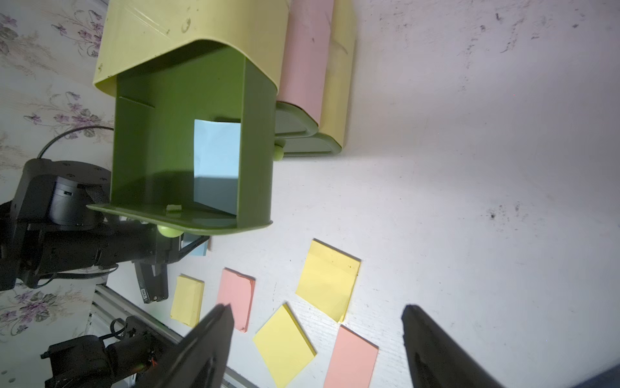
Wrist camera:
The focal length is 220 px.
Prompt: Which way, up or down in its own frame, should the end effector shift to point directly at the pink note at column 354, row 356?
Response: down

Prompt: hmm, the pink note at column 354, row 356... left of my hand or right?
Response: right

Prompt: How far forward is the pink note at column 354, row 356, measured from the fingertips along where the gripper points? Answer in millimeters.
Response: 95 mm

